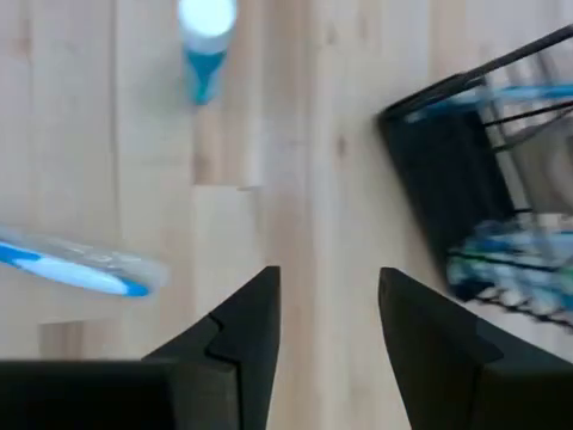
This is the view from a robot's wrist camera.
Where does the white cap lie vertically with respect to the gripper's line of approach, according to the wrist camera?
[A] down: 67 millimetres
[B] up: 67 millimetres
Answer:
[B]
Q: lateral offset of the white cap from the end effector's fingertips.
[A] right: 48 millimetres
[B] left: 48 millimetres
Answer:
[B]
how far forward along the approach axis is the blue-and-white toothbrush located at (59, 269) relative to the finger tips
[A] 96 millimetres
[B] 67 millimetres
Answer:
[A]
